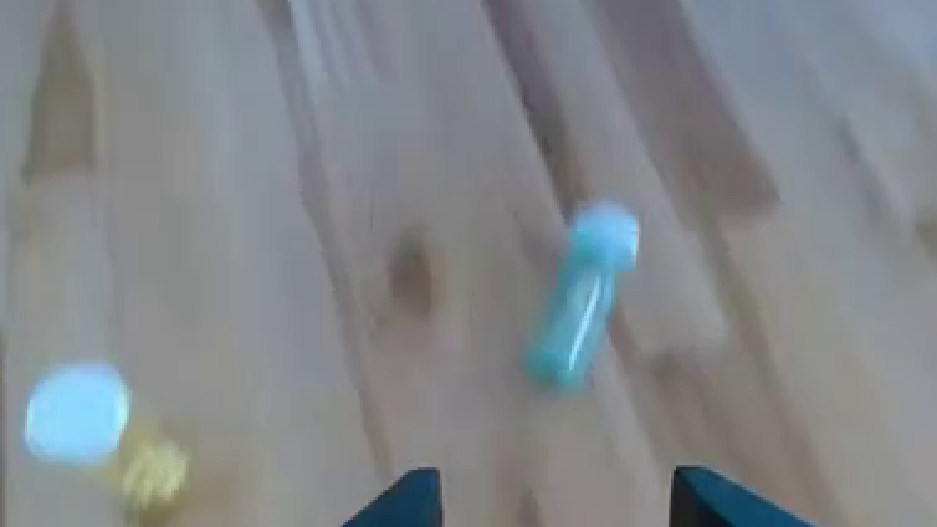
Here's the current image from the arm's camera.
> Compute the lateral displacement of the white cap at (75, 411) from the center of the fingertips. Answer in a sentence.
Relative to the jaws, the side-to-side position of the white cap at (75, 411) is 0.127 m to the left.
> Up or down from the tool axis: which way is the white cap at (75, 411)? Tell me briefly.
It's down in the gripper's frame.
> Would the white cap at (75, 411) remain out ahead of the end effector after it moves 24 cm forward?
No
